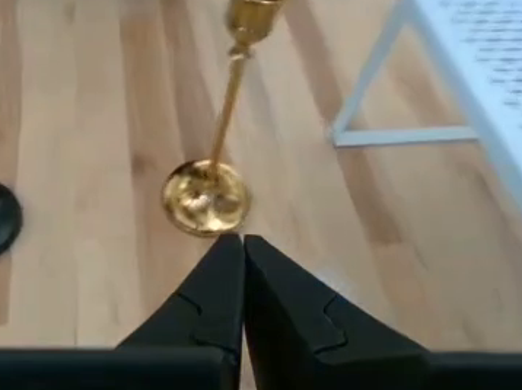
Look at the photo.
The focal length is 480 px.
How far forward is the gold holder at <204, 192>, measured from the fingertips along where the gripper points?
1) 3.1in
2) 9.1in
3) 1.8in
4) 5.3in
2
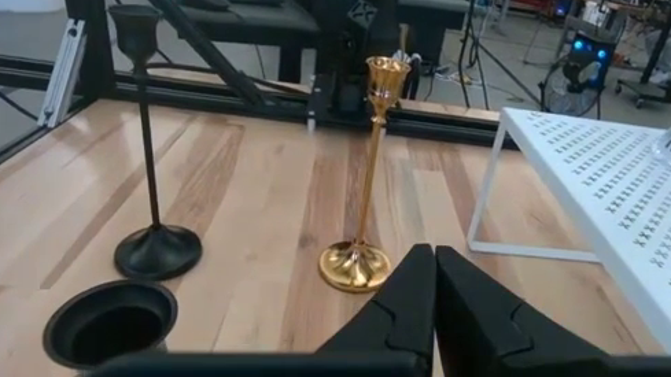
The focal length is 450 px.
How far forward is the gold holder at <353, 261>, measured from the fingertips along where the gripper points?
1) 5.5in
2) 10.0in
2
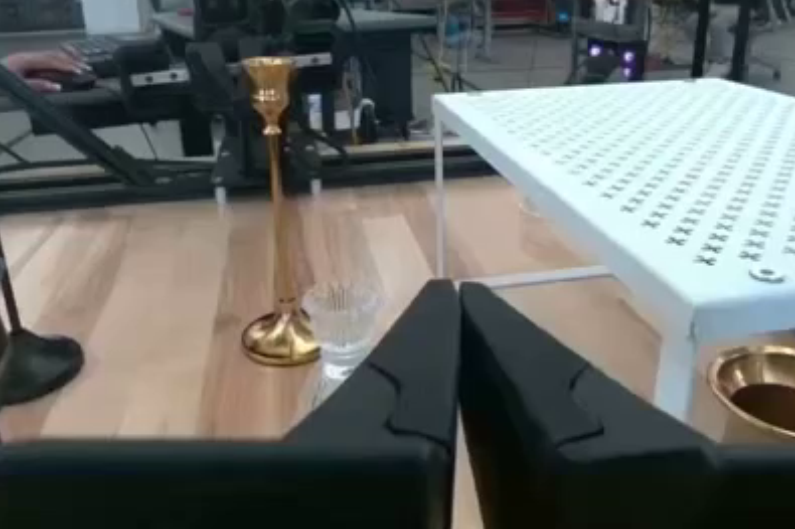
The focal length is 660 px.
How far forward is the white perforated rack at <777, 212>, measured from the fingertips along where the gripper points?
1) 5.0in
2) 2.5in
1
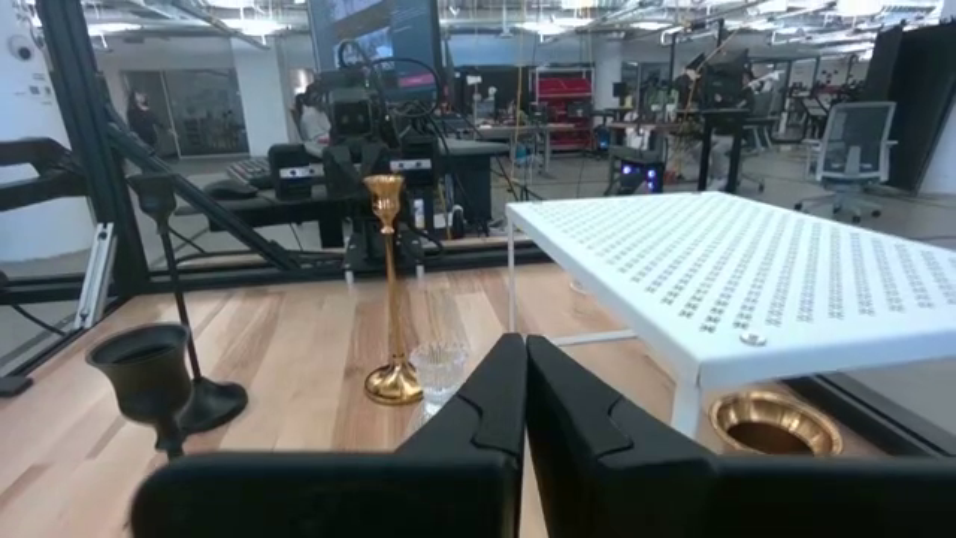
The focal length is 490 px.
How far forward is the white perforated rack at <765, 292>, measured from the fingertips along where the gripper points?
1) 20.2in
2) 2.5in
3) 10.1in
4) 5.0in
4
